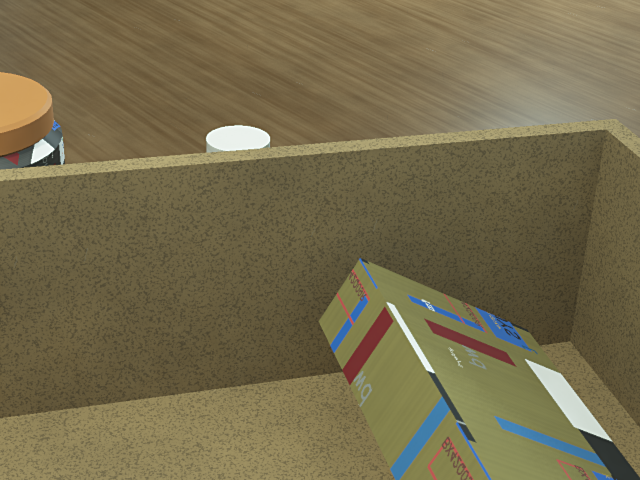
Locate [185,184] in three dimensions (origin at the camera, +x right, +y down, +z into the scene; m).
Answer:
(-0.056, -0.023, 0.474)

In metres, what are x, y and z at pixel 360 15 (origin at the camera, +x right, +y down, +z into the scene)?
(0.037, -0.204, 1.030)

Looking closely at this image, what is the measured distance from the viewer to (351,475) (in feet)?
1.577

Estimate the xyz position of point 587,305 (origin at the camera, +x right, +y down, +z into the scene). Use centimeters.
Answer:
(13.0, 3.2, 55.2)

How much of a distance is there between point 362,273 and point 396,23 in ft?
1.892

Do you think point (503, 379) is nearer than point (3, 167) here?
Yes

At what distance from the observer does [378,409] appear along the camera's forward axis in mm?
431

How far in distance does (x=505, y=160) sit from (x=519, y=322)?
92mm

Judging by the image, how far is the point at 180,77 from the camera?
881 mm

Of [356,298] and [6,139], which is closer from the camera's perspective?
[356,298]

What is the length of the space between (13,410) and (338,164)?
0.182m

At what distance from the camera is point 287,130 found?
0.800m

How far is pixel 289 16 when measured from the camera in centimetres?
102.0

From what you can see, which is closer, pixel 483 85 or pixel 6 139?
pixel 6 139

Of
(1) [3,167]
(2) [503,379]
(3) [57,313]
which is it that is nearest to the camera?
(2) [503,379]

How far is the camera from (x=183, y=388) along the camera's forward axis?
52.5 centimetres

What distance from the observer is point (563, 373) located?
550 millimetres

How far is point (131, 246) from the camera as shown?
48.2 cm

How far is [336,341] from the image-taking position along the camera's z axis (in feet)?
1.560

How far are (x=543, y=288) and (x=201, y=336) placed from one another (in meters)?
0.169

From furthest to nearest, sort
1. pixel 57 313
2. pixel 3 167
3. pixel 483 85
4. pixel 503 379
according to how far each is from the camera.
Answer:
pixel 483 85
pixel 3 167
pixel 57 313
pixel 503 379

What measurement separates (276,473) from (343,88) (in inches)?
17.70

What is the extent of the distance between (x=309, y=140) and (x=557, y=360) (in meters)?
0.289
